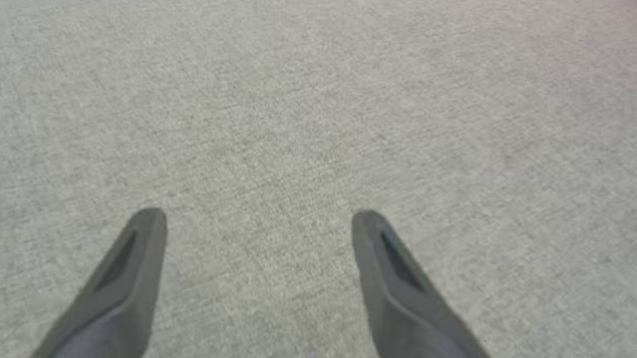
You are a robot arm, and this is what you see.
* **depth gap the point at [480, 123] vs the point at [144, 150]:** 4.1 cm
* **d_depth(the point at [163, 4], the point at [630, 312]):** 8.9 cm
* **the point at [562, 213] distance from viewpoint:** 17.2 cm
